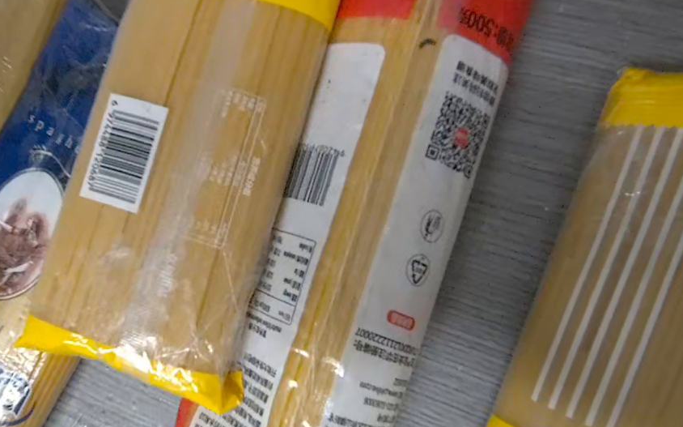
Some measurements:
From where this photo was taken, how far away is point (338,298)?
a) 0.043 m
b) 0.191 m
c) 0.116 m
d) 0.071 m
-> b
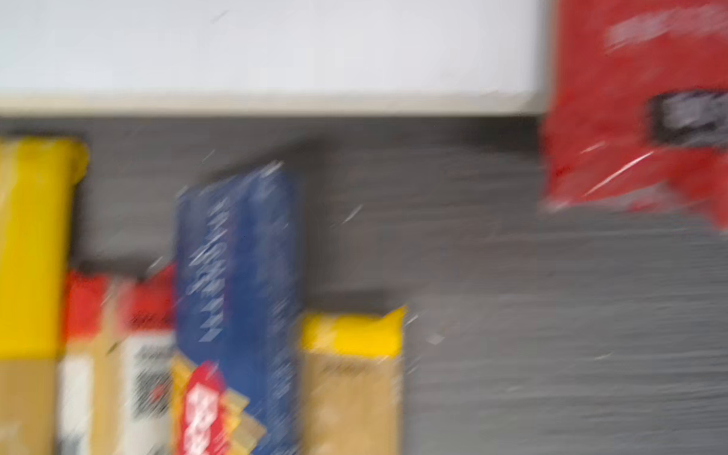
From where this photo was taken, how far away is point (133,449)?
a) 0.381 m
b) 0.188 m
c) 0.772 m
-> b
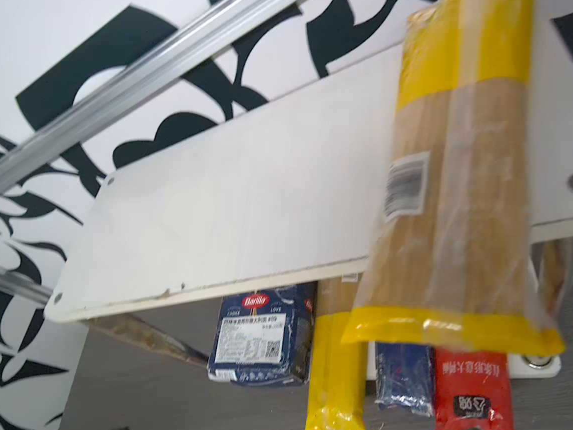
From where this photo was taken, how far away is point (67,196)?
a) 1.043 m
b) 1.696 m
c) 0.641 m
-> c
